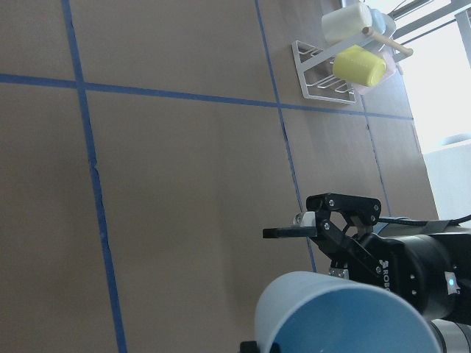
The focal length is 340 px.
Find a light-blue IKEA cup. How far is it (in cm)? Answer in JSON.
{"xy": [344, 320], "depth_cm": 22.7}
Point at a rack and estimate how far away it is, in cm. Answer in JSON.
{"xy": [319, 84], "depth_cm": 81.5}
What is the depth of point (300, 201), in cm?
68.1
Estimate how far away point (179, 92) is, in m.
0.524
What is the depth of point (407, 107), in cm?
124.0
